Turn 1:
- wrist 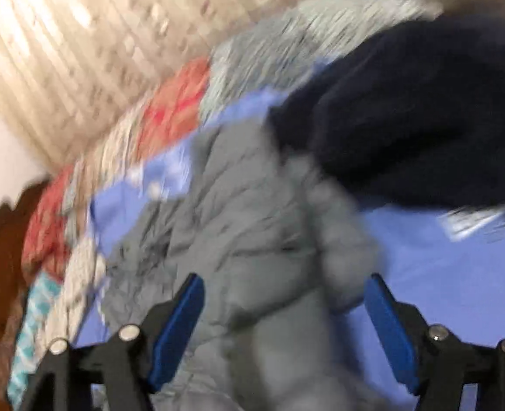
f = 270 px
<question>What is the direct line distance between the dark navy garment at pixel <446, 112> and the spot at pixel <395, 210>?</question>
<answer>I get 0.126 m.</answer>
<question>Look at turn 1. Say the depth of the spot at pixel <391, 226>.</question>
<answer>The camera is 0.262 m from the spot at pixel <391, 226>.</answer>
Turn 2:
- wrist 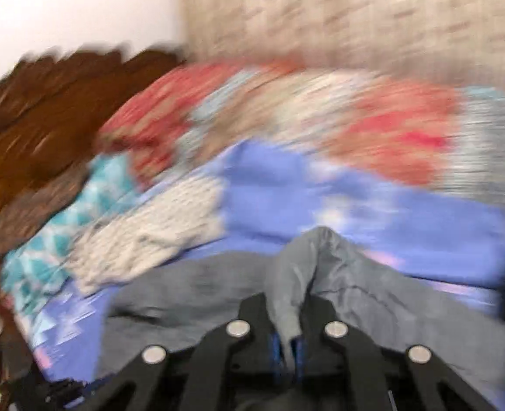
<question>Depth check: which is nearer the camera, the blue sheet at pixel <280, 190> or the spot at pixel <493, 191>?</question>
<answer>The spot at pixel <493, 191> is in front.</answer>
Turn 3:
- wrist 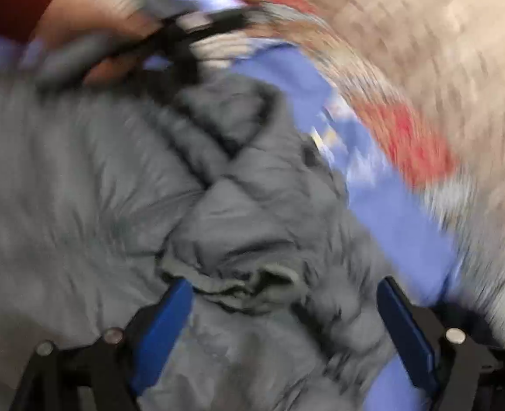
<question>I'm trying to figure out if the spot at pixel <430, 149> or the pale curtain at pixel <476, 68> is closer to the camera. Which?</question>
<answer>That would be the spot at pixel <430, 149>.</answer>
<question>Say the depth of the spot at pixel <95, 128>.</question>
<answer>Its depth is about 0.213 m.</answer>
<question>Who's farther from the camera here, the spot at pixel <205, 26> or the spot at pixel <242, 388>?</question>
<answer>Farther: the spot at pixel <205, 26></answer>
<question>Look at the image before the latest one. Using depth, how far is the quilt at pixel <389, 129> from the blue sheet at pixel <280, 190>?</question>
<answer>0.283 m</answer>
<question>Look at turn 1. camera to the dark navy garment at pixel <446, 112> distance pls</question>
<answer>0.196 m, roughly.</answer>
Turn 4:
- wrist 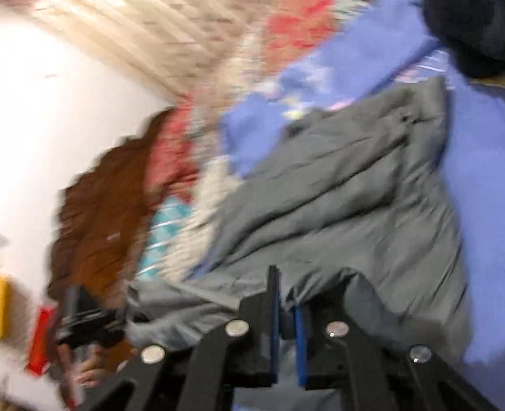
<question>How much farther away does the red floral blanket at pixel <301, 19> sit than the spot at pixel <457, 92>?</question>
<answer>The red floral blanket at pixel <301, 19> is 0.278 m farther back.</answer>
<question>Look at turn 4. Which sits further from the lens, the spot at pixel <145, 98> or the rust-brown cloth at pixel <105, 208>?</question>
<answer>That's the spot at pixel <145, 98>.</answer>
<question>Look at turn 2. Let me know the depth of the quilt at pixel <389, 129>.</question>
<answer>Maybe 0.521 m.</answer>
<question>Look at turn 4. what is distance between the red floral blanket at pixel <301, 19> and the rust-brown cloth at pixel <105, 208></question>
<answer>They're about 1.170 m apart.</answer>
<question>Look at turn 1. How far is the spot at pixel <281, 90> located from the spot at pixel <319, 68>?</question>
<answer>I'd say 0.096 m.</answer>
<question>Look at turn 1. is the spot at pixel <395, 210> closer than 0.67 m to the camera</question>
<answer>Yep.</answer>
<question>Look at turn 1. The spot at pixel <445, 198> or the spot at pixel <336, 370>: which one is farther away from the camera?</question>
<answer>The spot at pixel <445, 198> is the more distant one.</answer>
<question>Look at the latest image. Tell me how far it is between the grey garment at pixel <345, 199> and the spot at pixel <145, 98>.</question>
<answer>About 1.644 m, straight-line.</answer>
